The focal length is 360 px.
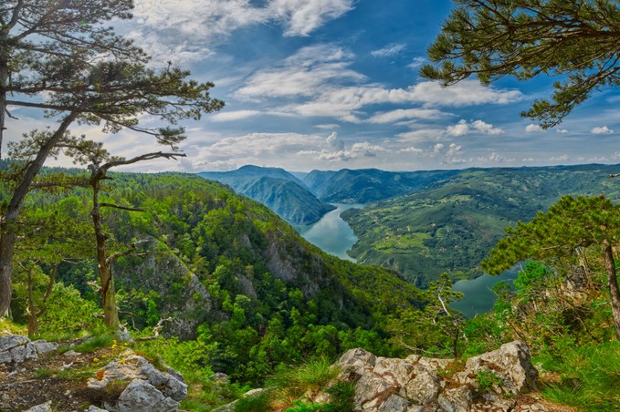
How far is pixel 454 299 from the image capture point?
12604 mm

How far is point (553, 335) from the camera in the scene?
9071mm

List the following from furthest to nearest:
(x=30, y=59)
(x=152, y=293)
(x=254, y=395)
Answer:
1. (x=152, y=293)
2. (x=30, y=59)
3. (x=254, y=395)

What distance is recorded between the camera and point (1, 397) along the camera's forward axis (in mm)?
5417

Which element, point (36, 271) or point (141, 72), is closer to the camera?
point (141, 72)

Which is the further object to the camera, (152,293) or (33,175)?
(152,293)

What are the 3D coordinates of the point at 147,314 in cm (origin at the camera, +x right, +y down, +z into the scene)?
(-3035, 2025, 6747)

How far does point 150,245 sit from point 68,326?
59.4m

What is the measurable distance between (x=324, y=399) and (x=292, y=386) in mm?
637

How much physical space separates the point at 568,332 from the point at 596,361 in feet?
17.5

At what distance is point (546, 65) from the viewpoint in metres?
6.23

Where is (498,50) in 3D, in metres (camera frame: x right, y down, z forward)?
(2.67, -2.21, 5.23)

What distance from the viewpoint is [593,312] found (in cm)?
876

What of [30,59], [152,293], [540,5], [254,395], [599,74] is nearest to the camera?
[540,5]

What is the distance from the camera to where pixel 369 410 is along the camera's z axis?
4493 mm

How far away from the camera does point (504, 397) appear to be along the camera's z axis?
4.54 metres

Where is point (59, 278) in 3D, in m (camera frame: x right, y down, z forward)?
(-50.27, 14.64, 72.62)

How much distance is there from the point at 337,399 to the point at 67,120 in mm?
11602

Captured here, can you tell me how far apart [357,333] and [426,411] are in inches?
2262

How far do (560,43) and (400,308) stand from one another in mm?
12526

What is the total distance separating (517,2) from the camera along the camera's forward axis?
14.7 feet

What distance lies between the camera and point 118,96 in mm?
10747

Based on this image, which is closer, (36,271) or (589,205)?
(589,205)
